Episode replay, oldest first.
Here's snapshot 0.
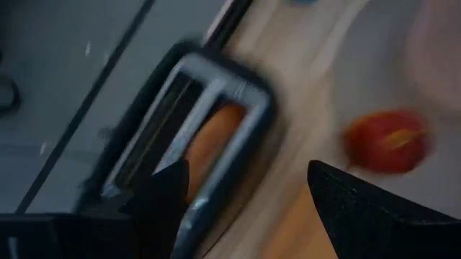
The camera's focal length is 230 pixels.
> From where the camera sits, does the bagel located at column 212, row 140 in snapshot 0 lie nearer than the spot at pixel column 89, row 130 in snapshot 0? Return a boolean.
True
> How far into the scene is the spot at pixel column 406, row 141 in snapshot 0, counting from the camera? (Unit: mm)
219
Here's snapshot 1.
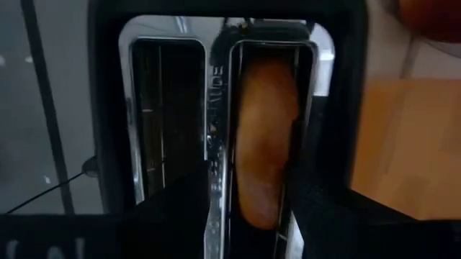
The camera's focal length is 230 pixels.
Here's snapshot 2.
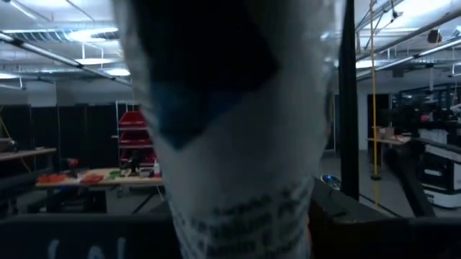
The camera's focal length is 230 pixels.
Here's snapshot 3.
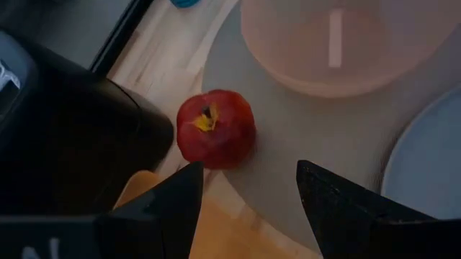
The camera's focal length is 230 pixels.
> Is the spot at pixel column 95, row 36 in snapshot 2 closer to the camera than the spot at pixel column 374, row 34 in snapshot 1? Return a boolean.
False
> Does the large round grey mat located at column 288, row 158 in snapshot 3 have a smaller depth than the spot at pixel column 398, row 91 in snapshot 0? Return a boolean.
True
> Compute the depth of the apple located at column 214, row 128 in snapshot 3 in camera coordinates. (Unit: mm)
190
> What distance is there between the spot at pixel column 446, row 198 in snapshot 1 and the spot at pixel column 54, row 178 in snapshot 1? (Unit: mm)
1617
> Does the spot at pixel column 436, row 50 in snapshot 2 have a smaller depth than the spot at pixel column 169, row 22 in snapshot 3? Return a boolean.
False
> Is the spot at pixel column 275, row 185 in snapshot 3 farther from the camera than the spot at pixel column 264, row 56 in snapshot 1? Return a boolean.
True
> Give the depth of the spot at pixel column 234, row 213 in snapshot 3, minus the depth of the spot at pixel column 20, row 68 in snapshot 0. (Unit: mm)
-1293
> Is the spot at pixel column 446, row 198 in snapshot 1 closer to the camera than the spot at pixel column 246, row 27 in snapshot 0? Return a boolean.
True
